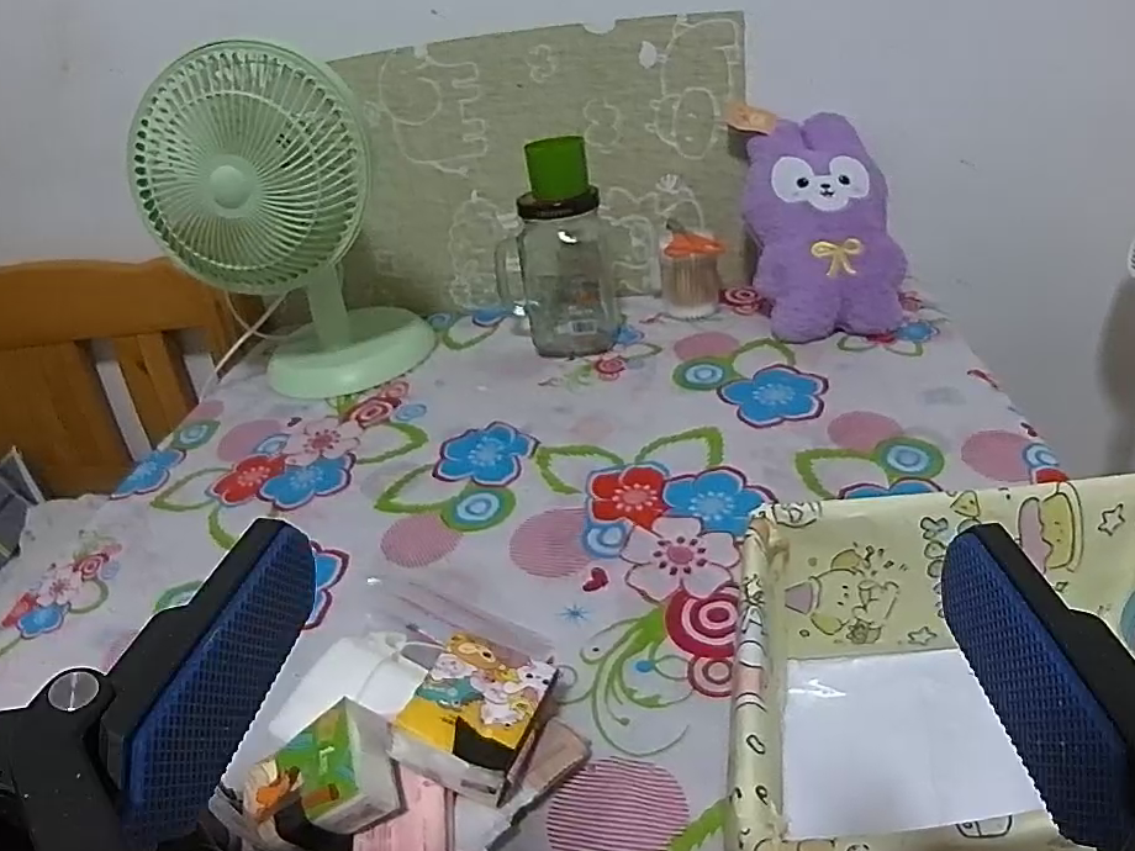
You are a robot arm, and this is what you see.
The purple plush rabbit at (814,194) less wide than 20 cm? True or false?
true
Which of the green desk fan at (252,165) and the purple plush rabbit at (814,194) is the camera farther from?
purple plush rabbit
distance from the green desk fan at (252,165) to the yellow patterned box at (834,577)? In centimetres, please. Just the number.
48.5
